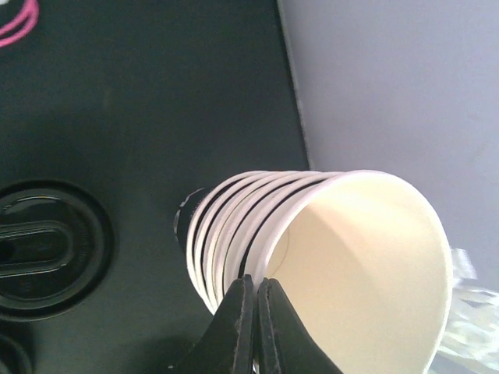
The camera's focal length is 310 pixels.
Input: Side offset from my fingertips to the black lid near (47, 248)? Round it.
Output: Something like 5 in to the left.
